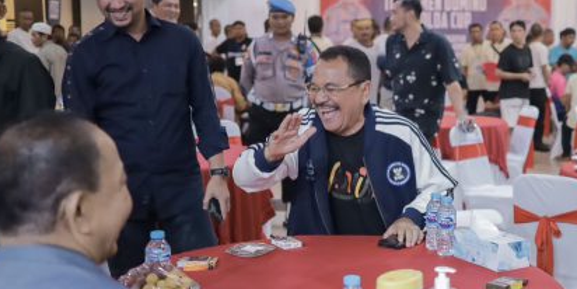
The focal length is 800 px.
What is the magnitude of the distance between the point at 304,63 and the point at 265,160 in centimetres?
326

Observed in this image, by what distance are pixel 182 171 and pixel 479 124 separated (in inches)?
158

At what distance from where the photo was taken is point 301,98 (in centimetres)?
588

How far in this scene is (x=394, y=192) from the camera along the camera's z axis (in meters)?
2.65

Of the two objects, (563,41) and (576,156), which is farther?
(563,41)

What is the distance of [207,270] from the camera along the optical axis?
222cm

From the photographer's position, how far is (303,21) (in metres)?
17.3

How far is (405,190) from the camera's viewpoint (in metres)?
2.66

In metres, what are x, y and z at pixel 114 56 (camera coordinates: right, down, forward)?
(-0.63, -0.31, 2.95)

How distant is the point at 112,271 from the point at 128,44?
834mm

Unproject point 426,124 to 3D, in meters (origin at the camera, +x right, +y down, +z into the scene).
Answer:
(0.94, -0.14, 5.43)

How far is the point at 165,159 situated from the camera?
9.72ft

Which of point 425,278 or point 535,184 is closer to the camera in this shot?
point 425,278

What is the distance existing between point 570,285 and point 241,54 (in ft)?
22.0

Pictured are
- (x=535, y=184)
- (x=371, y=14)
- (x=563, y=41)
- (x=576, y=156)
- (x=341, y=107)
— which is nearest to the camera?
(x=341, y=107)

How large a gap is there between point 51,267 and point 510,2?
1673 cm

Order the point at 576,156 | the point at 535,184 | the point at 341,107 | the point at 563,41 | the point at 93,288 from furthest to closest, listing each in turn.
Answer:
1. the point at 563,41
2. the point at 576,156
3. the point at 535,184
4. the point at 341,107
5. the point at 93,288

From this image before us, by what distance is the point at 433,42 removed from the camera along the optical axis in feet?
17.8

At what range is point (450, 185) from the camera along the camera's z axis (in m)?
2.64

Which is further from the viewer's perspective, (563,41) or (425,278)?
(563,41)

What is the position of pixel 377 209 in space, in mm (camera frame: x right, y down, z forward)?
(303, 221, 2717)

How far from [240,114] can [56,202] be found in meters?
6.58

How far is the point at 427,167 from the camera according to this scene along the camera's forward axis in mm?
2672
